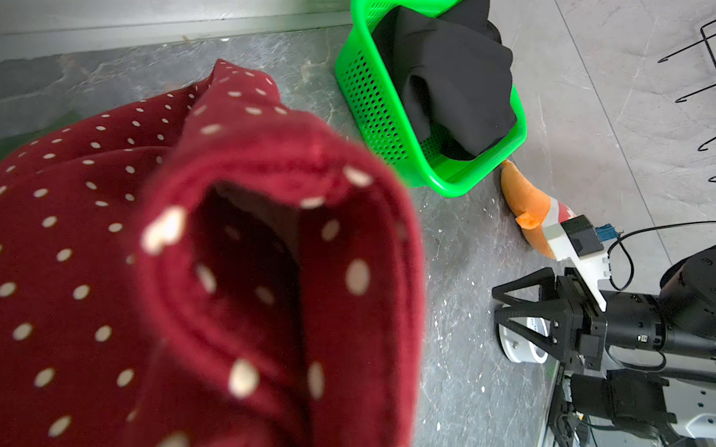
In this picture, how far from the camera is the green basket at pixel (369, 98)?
roughly 35.4cm
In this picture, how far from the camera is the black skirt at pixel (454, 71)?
roughly 36.6cm
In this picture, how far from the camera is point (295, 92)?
roughly 34.4cm
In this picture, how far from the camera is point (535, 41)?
roughly 63.0cm
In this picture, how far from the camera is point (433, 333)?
roughly 41.7cm
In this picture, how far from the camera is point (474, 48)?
roughly 41.8cm
